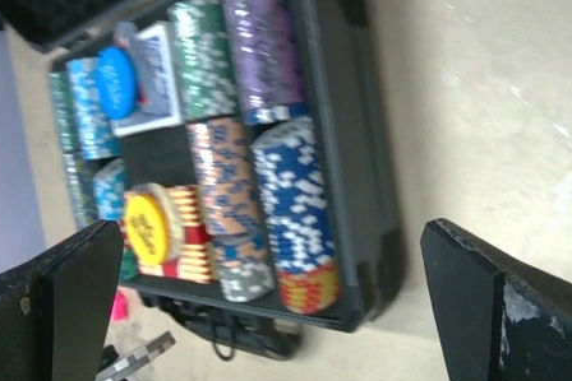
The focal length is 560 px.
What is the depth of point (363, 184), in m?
0.290
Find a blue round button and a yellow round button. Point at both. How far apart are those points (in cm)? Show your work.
Blue round button: pixel (118, 92), depth ~ 37.4 cm
Yellow round button: pixel (144, 214), depth ~ 37.5 cm
Gap in the image plane ~ 8.5 cm
Depth gap = 37.5 - 37.4 = 0.1 cm
Straight-line distance = sqrt(gap in the image plane**2 + depth gap**2) = sqrt(8.5**2 + 0.1**2) = 8.5 cm
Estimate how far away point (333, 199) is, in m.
0.280
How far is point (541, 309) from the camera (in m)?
0.084
